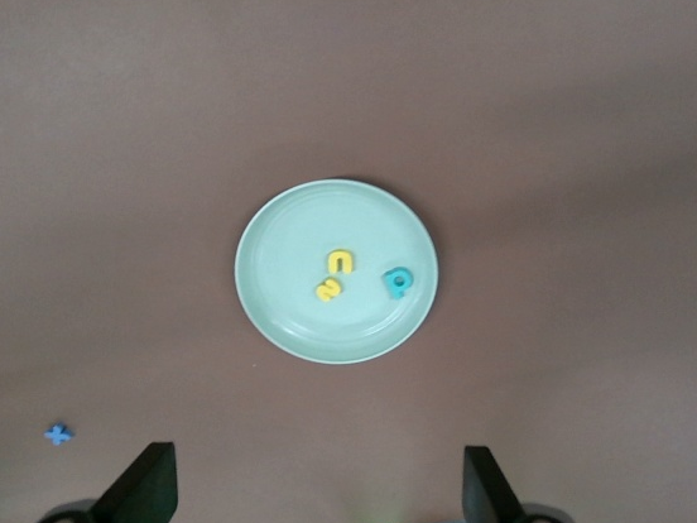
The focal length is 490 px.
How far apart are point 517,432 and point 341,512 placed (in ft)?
0.84

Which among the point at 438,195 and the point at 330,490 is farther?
the point at 330,490

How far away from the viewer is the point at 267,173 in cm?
46.9

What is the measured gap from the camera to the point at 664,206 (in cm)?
46.6

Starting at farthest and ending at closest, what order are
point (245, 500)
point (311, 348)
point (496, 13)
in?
point (245, 500) > point (311, 348) > point (496, 13)

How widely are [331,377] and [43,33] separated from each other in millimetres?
429

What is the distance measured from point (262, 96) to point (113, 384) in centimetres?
37.7

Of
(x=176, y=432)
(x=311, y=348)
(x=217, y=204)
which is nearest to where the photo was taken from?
(x=217, y=204)

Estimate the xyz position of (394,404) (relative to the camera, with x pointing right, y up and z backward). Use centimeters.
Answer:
(5.4, -16.9, -56.9)

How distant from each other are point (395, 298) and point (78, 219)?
32.9cm

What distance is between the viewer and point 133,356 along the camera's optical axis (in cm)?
55.5

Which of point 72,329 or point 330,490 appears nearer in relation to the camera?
point 72,329

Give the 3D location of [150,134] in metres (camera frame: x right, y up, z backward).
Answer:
(-0.183, 0.117, -0.459)

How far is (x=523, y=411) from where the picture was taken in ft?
1.86

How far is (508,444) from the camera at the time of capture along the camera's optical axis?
1.923 ft

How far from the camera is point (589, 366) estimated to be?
1.767 feet

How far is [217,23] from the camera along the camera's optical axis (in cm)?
42.1

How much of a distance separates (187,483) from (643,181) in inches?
25.02

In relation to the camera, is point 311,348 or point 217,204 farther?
point 311,348

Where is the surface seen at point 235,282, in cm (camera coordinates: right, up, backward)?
(-11.8, -2.2, -51.5)

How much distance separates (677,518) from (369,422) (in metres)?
0.44

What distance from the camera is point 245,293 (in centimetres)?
49.1

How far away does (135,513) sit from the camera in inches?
4.76
